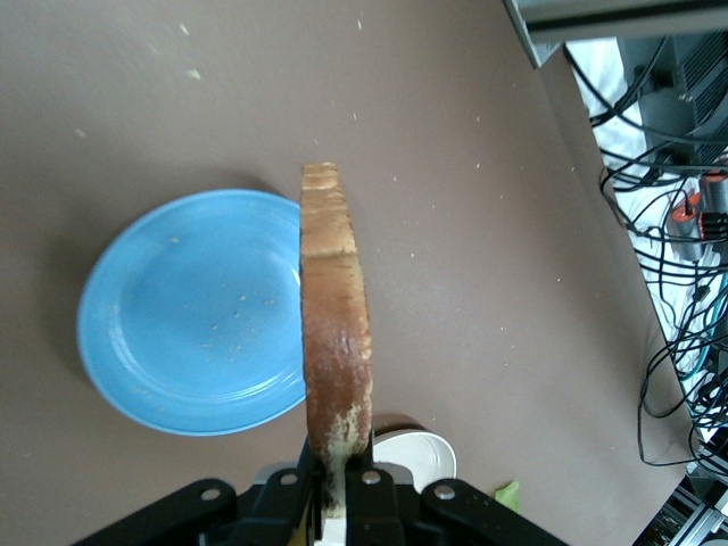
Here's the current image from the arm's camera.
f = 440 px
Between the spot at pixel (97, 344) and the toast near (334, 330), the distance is 25 cm.
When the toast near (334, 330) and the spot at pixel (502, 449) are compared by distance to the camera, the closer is the toast near (334, 330).
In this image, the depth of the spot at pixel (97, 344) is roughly 30 cm.
